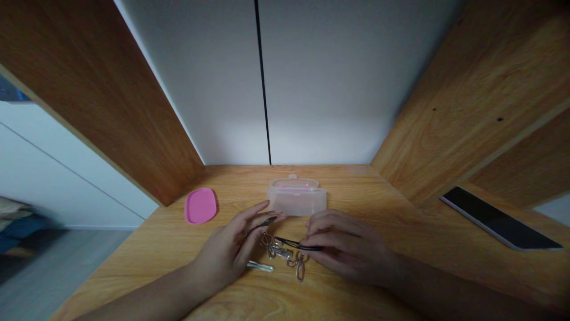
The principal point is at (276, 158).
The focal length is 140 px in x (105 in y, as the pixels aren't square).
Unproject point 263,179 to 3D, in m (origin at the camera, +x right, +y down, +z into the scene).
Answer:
(-0.037, 0.082, 0.406)

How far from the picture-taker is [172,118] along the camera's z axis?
34.3cm

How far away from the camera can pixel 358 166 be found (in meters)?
0.449

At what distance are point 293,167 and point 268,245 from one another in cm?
28.3

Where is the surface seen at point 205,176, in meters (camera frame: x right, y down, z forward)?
(-0.217, 0.073, 0.432)

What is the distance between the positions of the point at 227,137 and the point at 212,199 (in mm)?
240

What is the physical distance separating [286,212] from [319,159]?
0.254m

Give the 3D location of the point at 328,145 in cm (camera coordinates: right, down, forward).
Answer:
(16.6, -5.4, 43.8)

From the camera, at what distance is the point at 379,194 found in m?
0.343

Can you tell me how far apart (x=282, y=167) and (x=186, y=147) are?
0.963 feet

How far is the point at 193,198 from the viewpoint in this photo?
0.339 metres

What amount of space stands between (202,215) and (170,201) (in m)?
0.110

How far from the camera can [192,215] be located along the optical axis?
0.300 metres

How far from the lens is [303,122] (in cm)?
40.3

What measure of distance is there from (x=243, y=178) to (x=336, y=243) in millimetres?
307

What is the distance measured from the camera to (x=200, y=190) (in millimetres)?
360

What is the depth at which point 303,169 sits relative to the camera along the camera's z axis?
1.460ft

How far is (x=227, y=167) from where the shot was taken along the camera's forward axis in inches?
18.80
